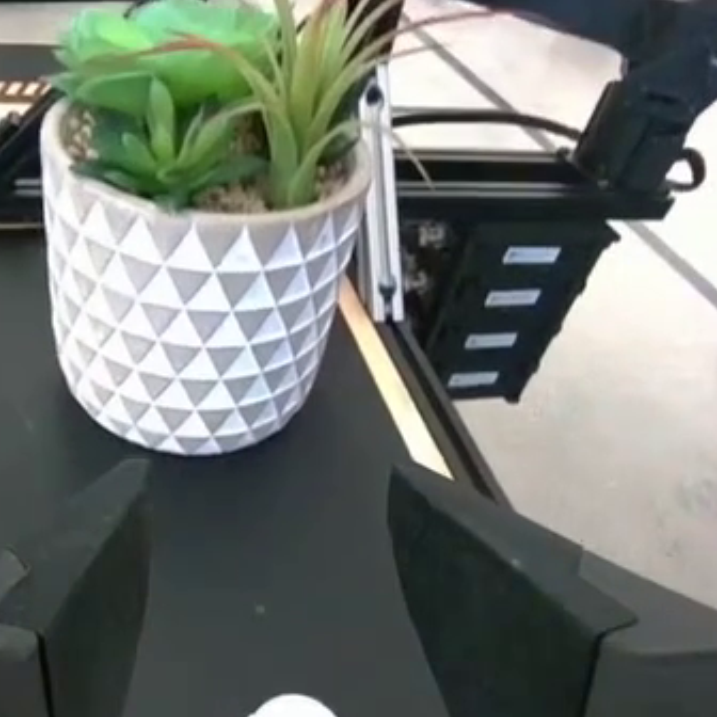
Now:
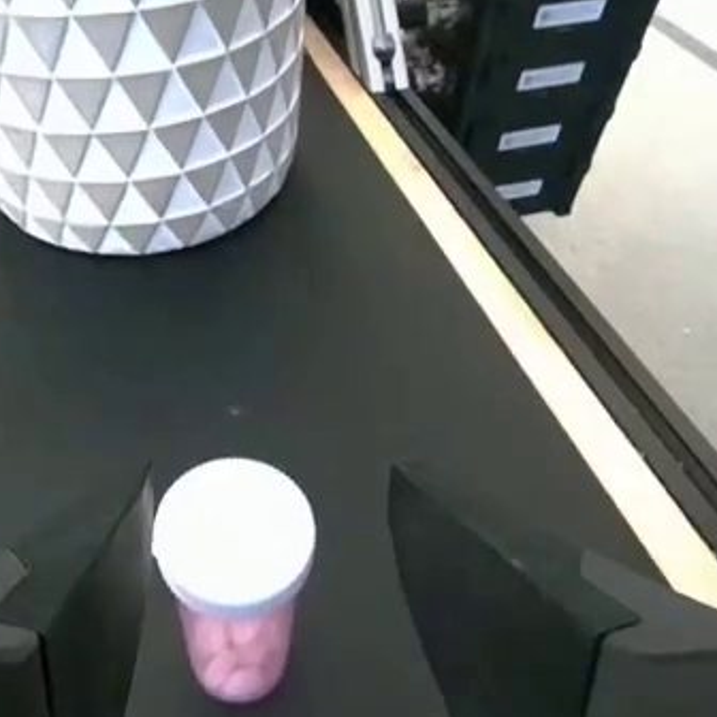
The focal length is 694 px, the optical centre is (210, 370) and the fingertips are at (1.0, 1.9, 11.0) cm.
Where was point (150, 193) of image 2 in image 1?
[191, 388]
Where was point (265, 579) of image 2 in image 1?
out of view
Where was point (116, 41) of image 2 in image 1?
[192, 287]
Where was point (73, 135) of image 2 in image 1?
[142, 337]
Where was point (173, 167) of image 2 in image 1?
[214, 375]
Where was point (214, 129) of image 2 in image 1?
[254, 354]
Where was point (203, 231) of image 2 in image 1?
[229, 423]
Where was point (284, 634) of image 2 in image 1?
out of view
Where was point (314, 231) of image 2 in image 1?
[321, 440]
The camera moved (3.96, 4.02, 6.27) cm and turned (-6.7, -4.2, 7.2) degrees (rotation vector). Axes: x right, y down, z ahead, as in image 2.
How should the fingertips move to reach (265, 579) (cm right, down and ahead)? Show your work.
In image 1: out of view, so can't triangulate
Depth by eye ≈ 11.1 cm
Right of the camera = (x - centre x) * depth / focal length = (265 - 210) * 11.1 / 694 = 0.9 cm
Down from the camera = (y - centre y) * depth / focal length = (579 - 370) * 11.1 / 694 = 3.3 cm
From the fingertips = (right, down, depth) - fingertips = (0.9, 3.3, 11.1) - (1.0, 1.9, 11.0) = (-0.1, 1.4, 0.1) cm
Between the fingers? maybe
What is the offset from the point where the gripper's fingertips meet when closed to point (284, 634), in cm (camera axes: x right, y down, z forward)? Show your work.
In image 1: out of view, so can't triangulate
Depth by eye ≈ 13.4 cm
Right of the camera = (x - centre x) * depth / focal length = (284 - 210) * 13.4 / 694 = 1.4 cm
Down from the camera = (y - centre y) * depth / focal length = (634 - 370) * 13.4 / 694 = 5.1 cm
From the fingertips = (right, down, depth) - fingertips = (1.4, 5.1, 13.4) - (1.0, 1.9, 11.0) = (0.4, 3.2, 2.4) cm
Between the fingers? no
